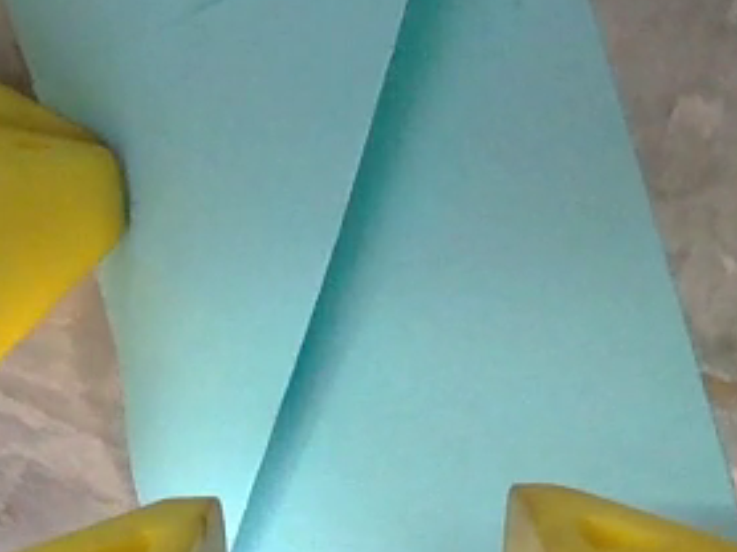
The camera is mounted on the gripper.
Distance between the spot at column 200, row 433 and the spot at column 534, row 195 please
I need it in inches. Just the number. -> 2.9
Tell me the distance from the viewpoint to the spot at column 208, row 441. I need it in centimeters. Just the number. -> 16.2
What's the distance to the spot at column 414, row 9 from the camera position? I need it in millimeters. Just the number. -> 116
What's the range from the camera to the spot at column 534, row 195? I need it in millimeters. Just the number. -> 114
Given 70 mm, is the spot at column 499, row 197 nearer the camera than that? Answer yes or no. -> no
